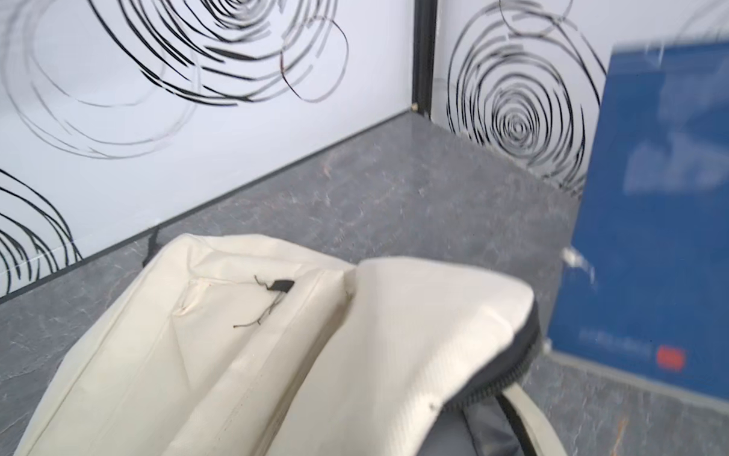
<question>What depth would a depth sensor at the camera report for point x=650, y=385? Tell me briefly.</question>
<answer>129 mm or so.</answer>
<question>Which is nearer to the camera, would you say: point x=480, y=195 or point x=425, y=124? Answer in a sentence.</question>
<answer>Point x=480, y=195 is nearer.</answer>
<question>Tell me if point x=201, y=205 is farther away than point x=6, y=121.</question>
<answer>yes</answer>
